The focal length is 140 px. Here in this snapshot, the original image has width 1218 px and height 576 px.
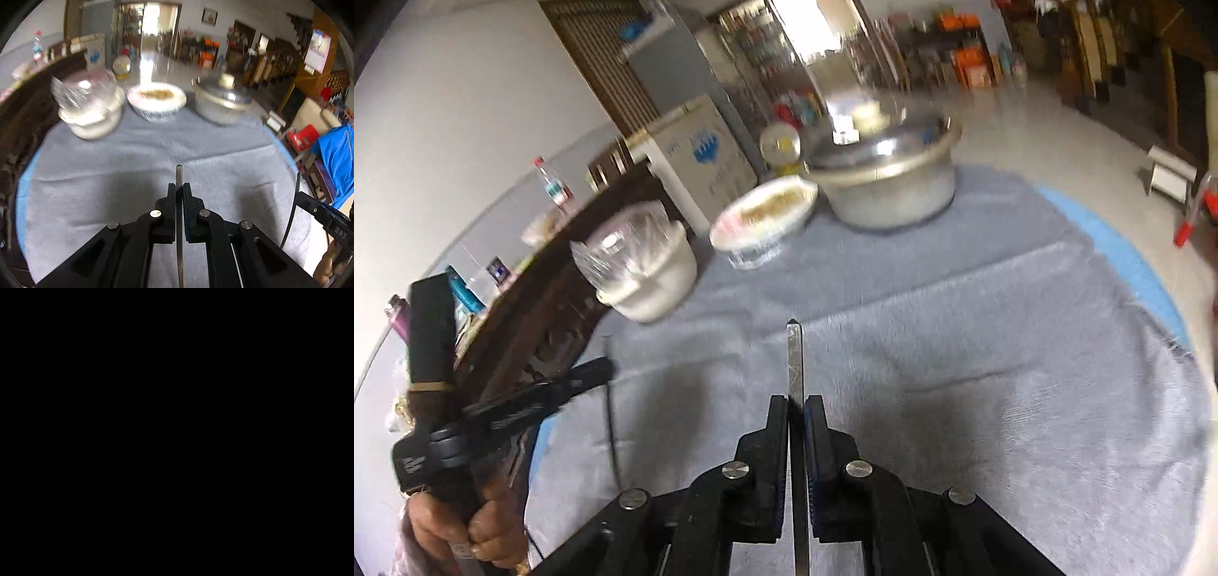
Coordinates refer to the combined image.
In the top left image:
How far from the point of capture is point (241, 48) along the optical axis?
10.976 ft

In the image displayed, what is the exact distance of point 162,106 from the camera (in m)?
0.416

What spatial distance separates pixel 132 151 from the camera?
316 millimetres

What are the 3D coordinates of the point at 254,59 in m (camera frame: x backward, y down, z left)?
(-2.044, -1.977, -1.657)

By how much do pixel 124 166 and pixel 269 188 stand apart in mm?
376

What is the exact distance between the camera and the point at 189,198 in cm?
9.3

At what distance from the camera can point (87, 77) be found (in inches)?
9.68

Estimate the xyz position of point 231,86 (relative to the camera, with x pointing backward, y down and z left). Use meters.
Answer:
(-0.388, -0.216, -0.181)

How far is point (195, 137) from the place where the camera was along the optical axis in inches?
14.93

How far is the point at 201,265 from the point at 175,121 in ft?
1.251

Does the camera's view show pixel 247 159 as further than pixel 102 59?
No

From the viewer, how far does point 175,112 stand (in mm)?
442

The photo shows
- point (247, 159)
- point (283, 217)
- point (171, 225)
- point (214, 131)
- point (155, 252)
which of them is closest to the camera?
point (171, 225)

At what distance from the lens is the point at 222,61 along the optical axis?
365.0cm

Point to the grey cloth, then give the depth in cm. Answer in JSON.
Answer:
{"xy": [110, 172], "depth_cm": 26.9}

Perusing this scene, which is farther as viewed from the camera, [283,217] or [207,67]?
[207,67]

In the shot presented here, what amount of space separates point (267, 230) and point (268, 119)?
189.5 cm

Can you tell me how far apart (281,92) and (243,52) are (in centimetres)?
260.2
